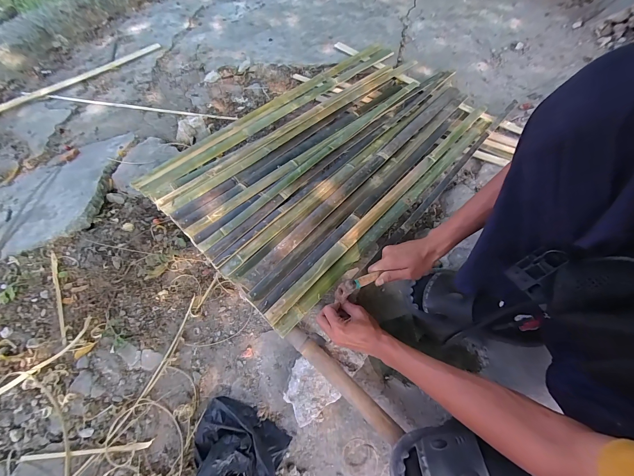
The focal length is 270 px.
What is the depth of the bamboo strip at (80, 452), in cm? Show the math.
Edge pixels: (18, 460), (151, 444)
True span ~ 24.5 cm
Span in pixels = sqrt((151 - 18)**2 + (460 - 444)**2) = 134 px
Depth = focal length * true span / span in pixels = 270 * 24.5 / 134 = 49.4 cm
